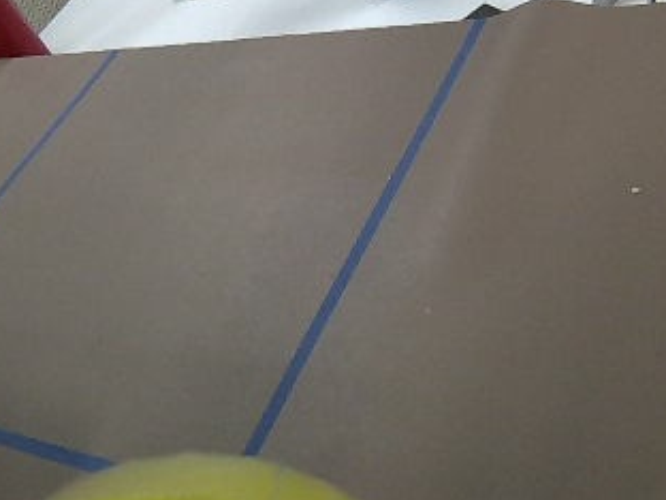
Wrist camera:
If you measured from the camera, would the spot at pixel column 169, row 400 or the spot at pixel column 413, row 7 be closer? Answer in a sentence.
That would be the spot at pixel column 169, row 400.
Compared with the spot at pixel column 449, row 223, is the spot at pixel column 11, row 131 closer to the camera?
Nope
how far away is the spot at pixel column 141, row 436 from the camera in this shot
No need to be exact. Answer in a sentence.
Its depth is about 58 centimeters.
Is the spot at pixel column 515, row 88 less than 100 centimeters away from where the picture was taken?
Yep
